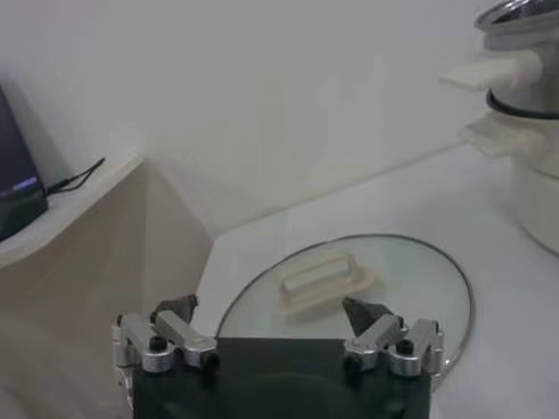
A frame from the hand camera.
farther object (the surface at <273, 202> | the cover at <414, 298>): The surface at <273, 202>
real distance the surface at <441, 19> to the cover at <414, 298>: 43 centimeters
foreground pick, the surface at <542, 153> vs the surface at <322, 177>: The surface at <542, 153>
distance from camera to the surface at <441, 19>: 58 centimeters
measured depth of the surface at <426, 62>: 60 centimeters
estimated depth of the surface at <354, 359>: 15 centimeters
